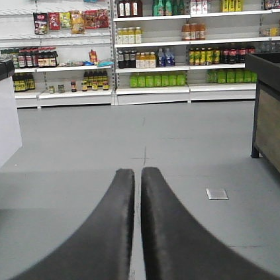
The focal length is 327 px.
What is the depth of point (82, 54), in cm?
413.7
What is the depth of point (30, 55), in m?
3.933
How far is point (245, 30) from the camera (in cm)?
397.1
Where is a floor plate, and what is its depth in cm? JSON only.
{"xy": [216, 194], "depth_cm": 192.8}
